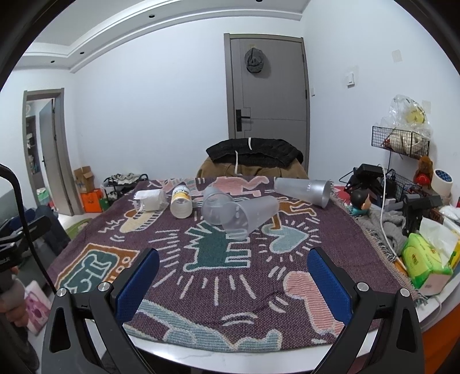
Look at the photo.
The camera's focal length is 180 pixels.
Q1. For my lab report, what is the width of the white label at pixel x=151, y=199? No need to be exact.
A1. ~7cm.

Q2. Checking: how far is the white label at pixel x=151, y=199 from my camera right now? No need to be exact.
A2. ~52cm.

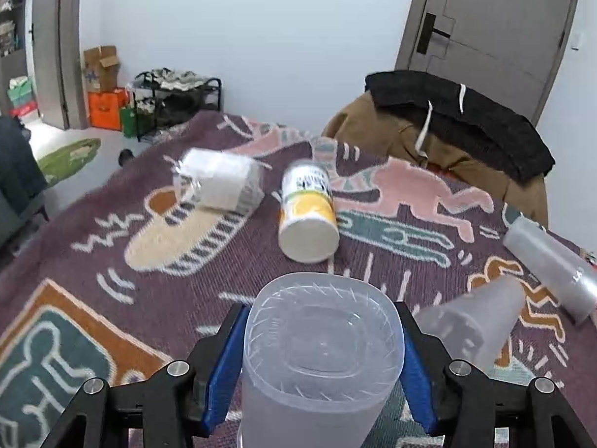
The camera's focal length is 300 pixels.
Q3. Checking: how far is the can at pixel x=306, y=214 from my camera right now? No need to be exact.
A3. ~30cm.

